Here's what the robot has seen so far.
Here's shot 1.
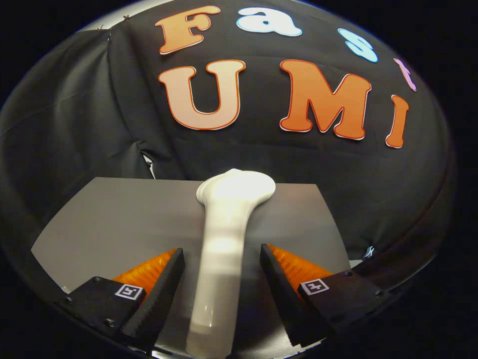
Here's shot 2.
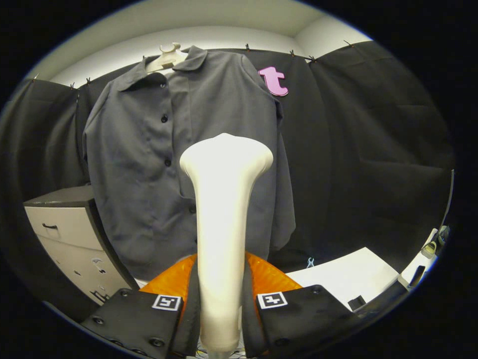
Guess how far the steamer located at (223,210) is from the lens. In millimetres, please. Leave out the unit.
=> 121
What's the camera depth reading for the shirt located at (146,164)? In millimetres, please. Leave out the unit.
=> 274
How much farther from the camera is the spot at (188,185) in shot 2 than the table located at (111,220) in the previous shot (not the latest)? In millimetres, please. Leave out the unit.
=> 122
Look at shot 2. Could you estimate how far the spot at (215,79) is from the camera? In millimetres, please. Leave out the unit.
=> 276
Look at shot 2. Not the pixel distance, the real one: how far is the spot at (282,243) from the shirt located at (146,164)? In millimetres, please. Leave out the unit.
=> 424
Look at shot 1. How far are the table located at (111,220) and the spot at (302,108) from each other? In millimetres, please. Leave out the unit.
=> 680
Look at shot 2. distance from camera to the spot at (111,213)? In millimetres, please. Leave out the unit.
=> 255
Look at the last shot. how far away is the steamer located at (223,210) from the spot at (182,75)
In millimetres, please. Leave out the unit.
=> 335
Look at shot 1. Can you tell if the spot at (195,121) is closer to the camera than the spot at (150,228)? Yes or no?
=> No.
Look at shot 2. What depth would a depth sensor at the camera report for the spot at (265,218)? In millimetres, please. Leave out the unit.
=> 326
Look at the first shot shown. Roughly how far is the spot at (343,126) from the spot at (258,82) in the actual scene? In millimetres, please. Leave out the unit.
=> 399
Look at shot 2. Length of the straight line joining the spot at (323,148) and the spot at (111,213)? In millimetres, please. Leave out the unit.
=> 1060
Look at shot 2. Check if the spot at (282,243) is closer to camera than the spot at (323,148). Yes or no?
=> Yes.
